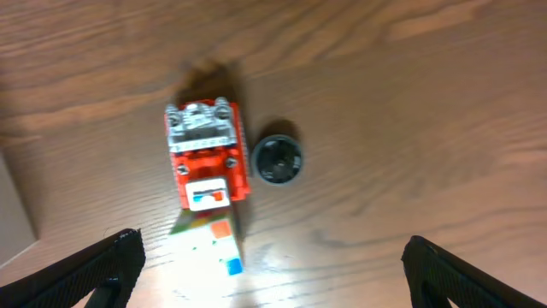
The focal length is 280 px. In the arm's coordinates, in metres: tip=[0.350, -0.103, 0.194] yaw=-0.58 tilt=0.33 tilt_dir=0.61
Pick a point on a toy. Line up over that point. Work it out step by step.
Toy: pixel (203, 127)
Going straight down, the gripper lands at: (247, 161)
Offset right in the picture ≈ -0.039 m
Offset up in the picture ≈ 0.038 m
Picture right, in the arm's axes = (cos(yaw), sin(yaw)) = (cos(-0.58), sin(-0.58)) = (0.836, -0.548)
Picture up, in the arm's axes = (-sin(yaw), cos(yaw)) = (0.548, 0.836)
Move = offset right × picture right + offset up × picture up = -0.039 × (0.836, -0.548) + 0.038 × (0.548, 0.836) = (-0.012, 0.053) m
Target = tip + move = (0.350, -0.103) + (-0.012, 0.053) = (0.338, -0.050) m
Length of the move = √((-0.012)² + 0.053²) = 0.054 m
Lined up before moving (within 0.02 m)? 0.054 ≥ 0.02, so no
